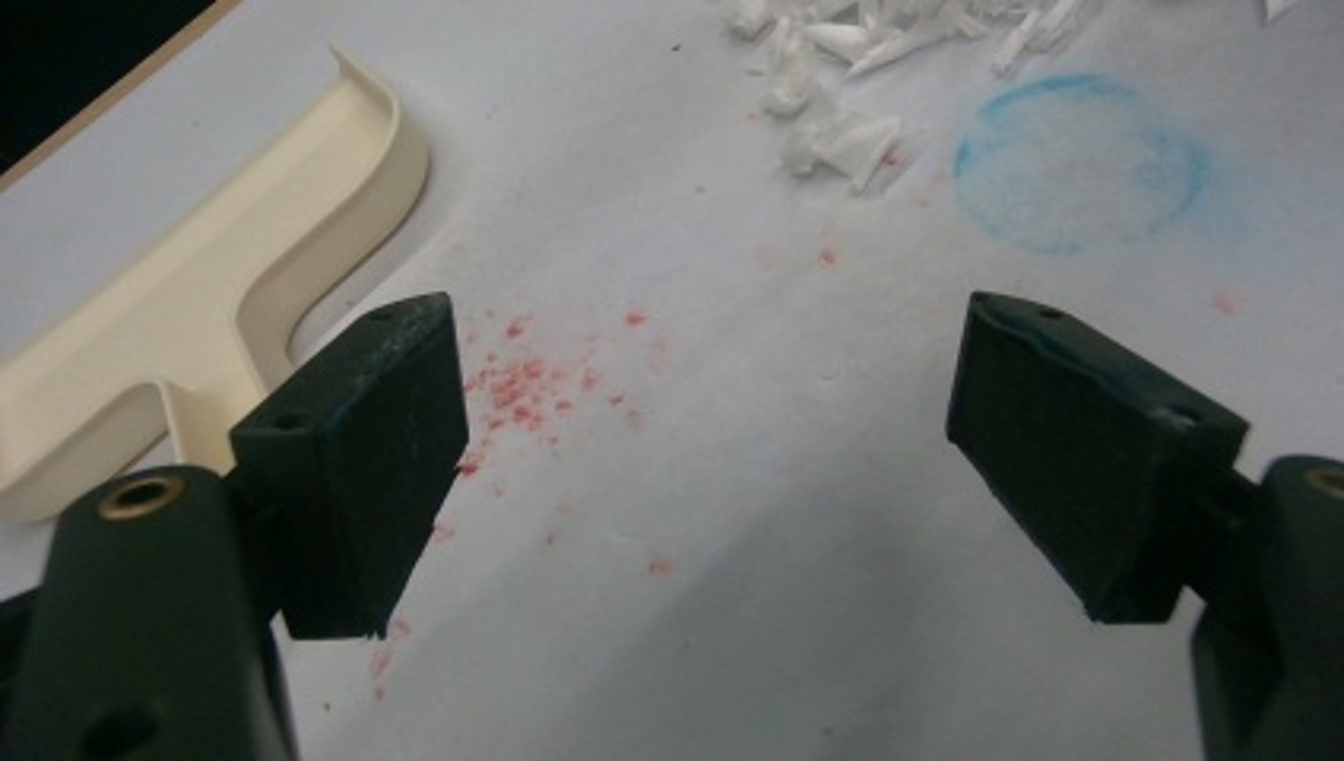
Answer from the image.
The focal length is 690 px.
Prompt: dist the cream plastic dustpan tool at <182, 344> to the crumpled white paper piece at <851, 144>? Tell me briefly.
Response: Straight line: 20.9cm.

